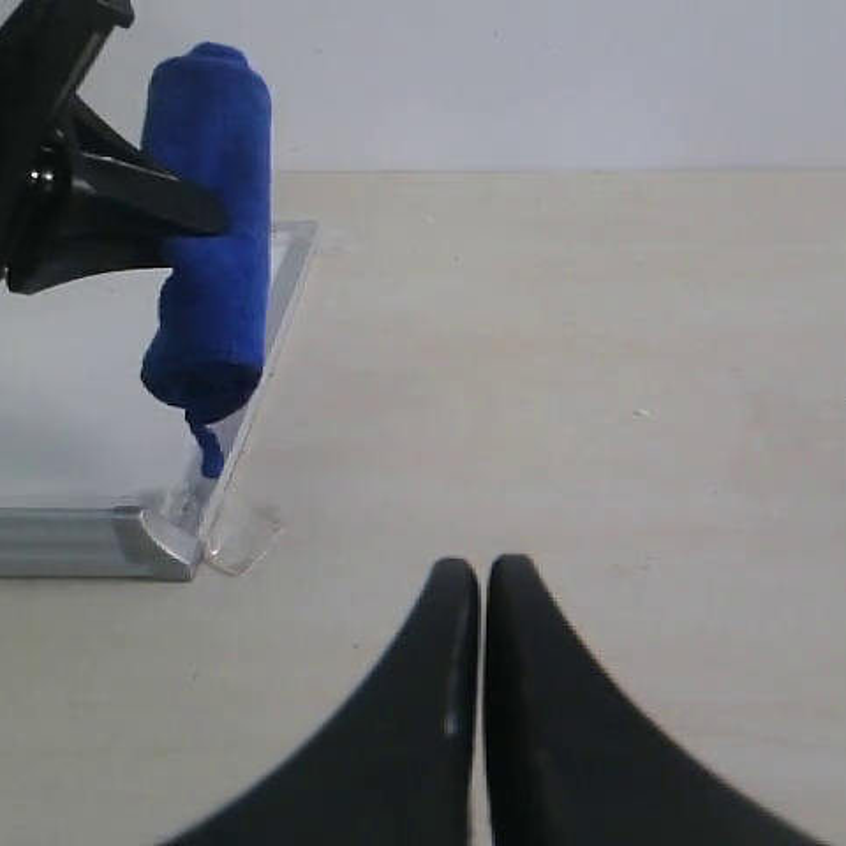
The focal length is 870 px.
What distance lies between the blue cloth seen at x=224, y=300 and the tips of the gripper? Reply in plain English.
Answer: The distance from the fingertips to the blue cloth seen at x=224, y=300 is 22.6 cm.
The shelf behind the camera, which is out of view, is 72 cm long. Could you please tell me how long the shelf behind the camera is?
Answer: The shelf behind the camera is 72 cm long.
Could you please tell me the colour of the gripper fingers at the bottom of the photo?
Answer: Black or dark grey
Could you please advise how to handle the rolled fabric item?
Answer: Grip it gently but firmly around the middle so that it doesn't unroll.
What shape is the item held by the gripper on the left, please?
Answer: It is roughly a cylinder, like a rolled-up bundle.
